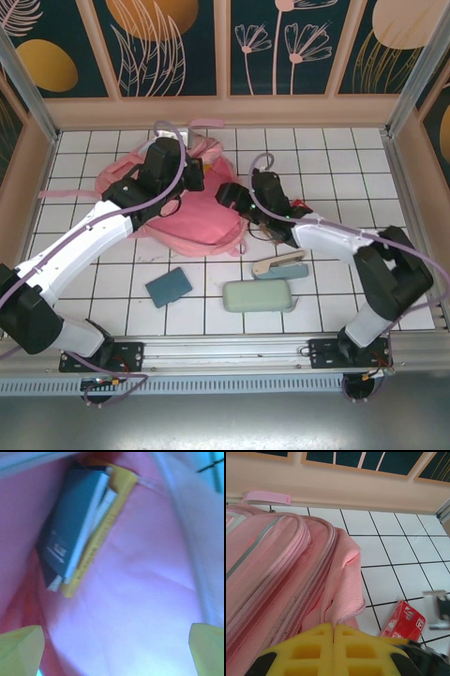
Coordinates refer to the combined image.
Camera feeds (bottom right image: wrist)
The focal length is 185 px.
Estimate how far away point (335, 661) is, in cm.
6.0
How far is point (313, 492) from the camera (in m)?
0.519
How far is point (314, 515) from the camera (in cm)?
50.6
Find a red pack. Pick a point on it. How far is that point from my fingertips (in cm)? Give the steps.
Where the fingertips would meet: at (333, 632), depth ≈ 9.4 cm
Red pack: at (404, 622), depth ≈ 41.2 cm
Forward = object depth − fingertip depth = 41.2 − 9.4 = 31.8 cm
Right of the fingertips ≈ 16.3 cm
Down from the fingertips ≈ 9.5 cm
Distance = √(forward² + right² + down²) = √(31.8² + 16.3² + 9.5²) = 37.0 cm
